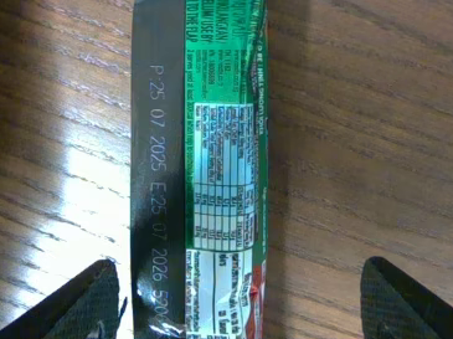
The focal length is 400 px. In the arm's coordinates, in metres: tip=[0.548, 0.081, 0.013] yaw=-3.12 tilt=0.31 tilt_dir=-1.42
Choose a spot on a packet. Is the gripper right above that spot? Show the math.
Packet: at (197, 44)
Going straight down, the gripper lands at: (233, 290)
Error right in the image: about -0.008 m
Error up in the image: about 0.056 m
Image right, in the arm's axes = (cos(yaw), sin(yaw)) = (cos(-3.12), sin(-3.12)) = (-1.000, -0.022)
Image up, in the arm's axes = (-sin(yaw), cos(yaw)) = (0.022, -1.000)
Move = error right * image right + error up * image up = -0.008 * (-1.000, -0.022) + 0.056 * (0.022, -1.000) = (0.009, -0.056) m
New position = tip + move = (0.548, 0.081) + (0.009, -0.056) = (0.557, 0.025) m
Length of the move = sqrt(0.009^2 + (-0.056)^2) = 0.057 m
Lined up (within 0.02 m)? 0.057 >= 0.02, so no
